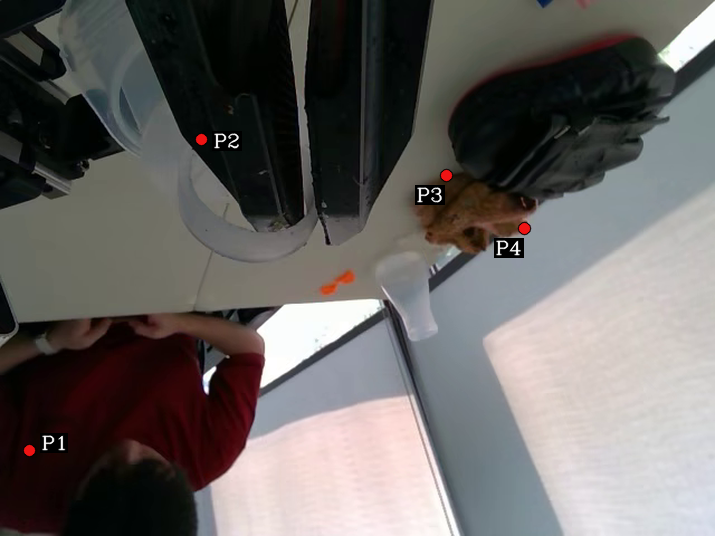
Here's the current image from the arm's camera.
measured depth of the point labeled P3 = 54.9 centimeters
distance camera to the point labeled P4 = 57.3 centimeters
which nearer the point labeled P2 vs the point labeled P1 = the point labeled P2
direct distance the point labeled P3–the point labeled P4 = 12.6 centimeters
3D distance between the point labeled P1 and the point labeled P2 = 100.7 centimeters
